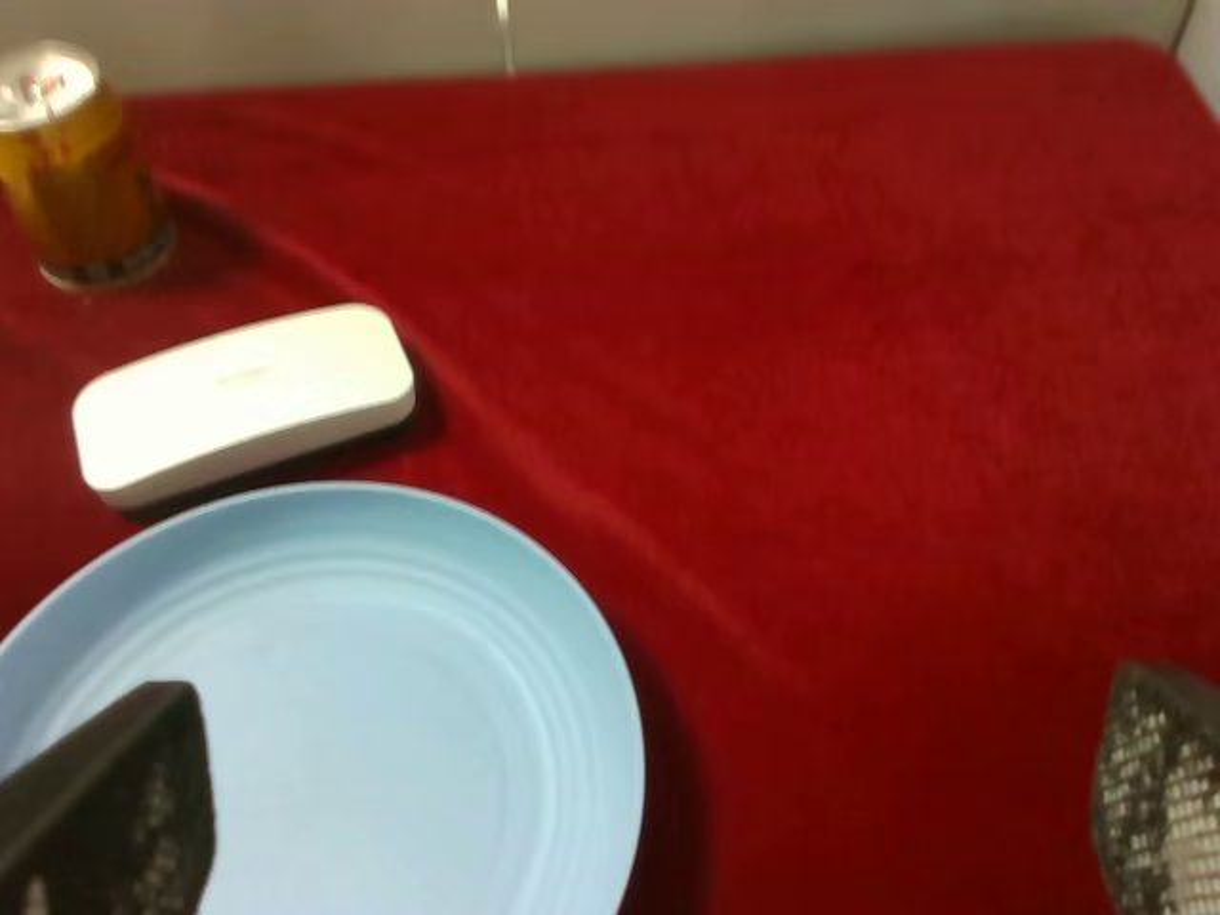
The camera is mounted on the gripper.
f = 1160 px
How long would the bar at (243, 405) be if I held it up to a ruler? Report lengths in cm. Roughly 12.8 cm at its longest.
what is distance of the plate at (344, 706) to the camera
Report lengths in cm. That's 39.9 cm.
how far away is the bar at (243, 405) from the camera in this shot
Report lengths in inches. Estimated at 17.7 in.
